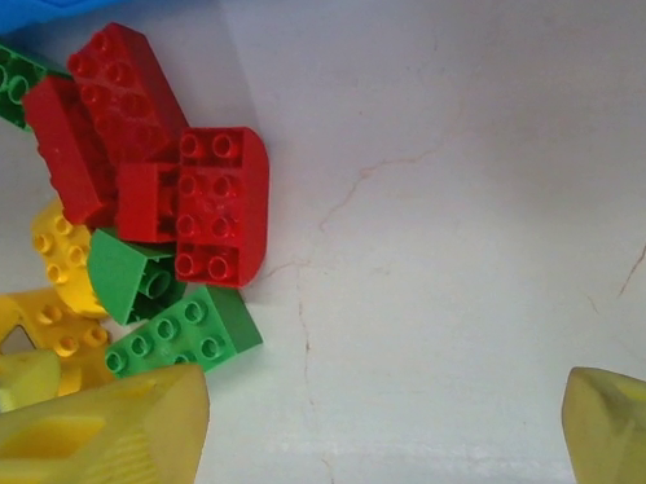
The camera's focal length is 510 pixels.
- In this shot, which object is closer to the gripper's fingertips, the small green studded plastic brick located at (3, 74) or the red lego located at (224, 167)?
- the red lego
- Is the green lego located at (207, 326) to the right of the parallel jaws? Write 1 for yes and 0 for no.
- 0
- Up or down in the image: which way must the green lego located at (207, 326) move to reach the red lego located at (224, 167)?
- up
